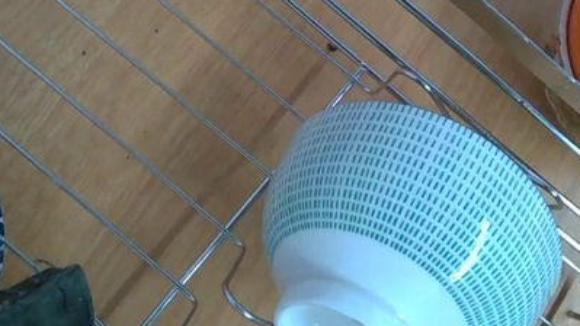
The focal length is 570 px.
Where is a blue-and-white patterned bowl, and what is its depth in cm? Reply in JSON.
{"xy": [413, 248], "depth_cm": 16.6}
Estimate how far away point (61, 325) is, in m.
0.086
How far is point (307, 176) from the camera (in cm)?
18.5
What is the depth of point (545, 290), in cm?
17.9
